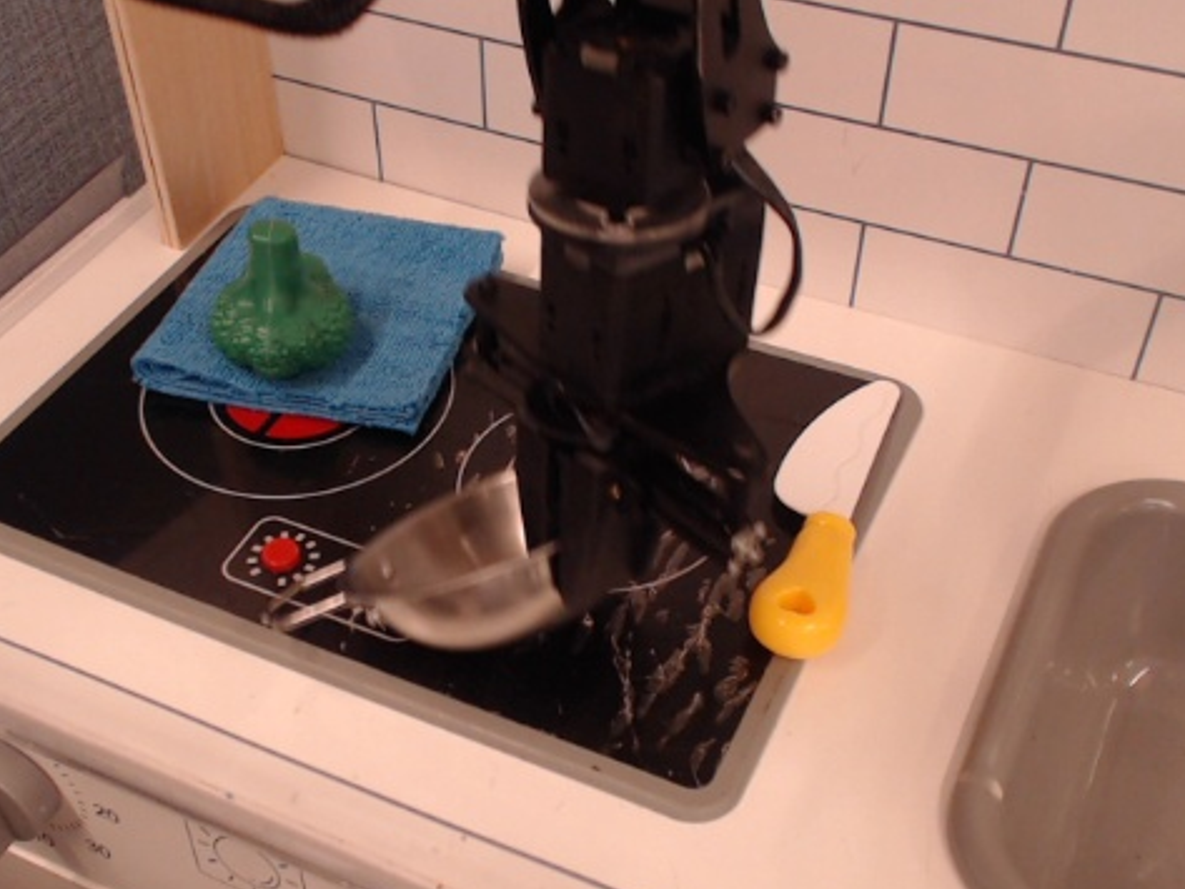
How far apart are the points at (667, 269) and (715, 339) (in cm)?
3.1
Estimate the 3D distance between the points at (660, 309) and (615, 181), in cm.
3.4
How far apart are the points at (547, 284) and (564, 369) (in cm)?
2.1
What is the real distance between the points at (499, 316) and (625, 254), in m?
0.06
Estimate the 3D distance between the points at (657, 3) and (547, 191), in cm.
4.6
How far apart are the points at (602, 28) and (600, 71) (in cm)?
1.4
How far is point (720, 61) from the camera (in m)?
0.30
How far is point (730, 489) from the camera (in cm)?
34.2
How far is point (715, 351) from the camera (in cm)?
36.5
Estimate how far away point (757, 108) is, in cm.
33.0
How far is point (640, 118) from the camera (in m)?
0.31
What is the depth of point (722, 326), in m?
0.36
